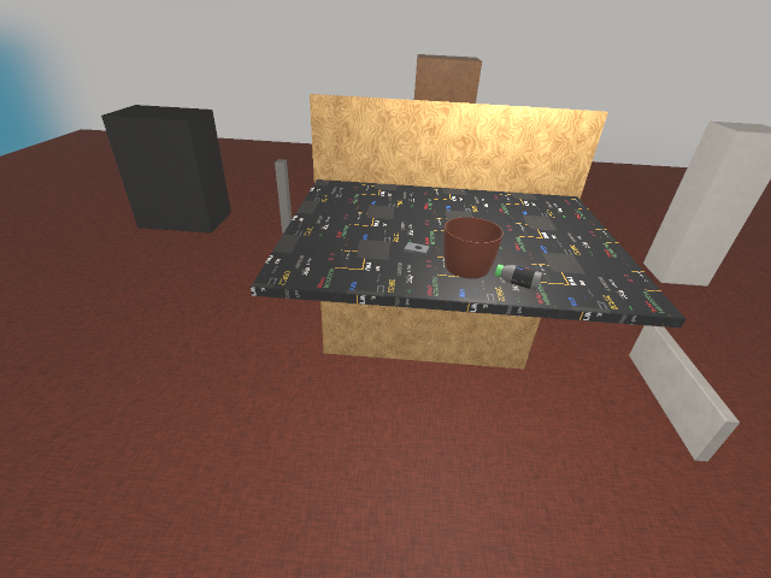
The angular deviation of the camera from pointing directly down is 56 degrees.
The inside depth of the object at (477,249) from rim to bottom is 0.108 meters.
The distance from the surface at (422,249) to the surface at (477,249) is 0.199 meters.
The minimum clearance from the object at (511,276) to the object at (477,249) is 0.013 meters.
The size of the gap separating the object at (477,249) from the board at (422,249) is 0.056 meters.
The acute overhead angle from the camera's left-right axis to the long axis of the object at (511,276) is 28 degrees.
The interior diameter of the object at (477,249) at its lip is 0.142 meters.
